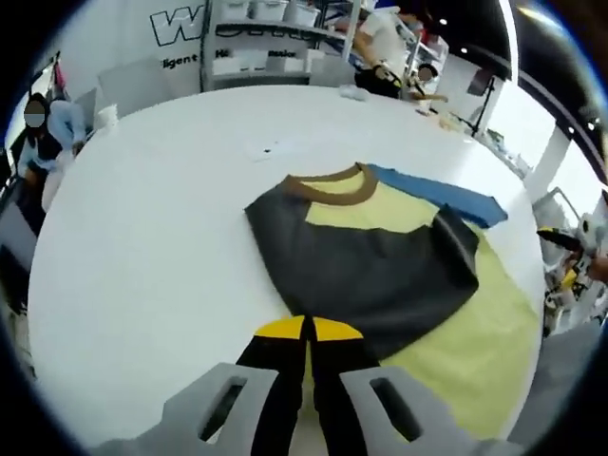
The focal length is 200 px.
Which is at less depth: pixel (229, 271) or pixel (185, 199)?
pixel (229, 271)
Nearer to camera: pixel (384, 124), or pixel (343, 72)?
pixel (384, 124)
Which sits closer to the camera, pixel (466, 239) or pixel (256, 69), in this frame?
pixel (466, 239)
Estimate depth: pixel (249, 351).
approx. 6.7 cm
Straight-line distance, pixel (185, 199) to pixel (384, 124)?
approx. 57.6 cm
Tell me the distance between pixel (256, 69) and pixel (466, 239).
approx. 230.3 cm
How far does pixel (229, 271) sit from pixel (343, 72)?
approx. 220.8 cm
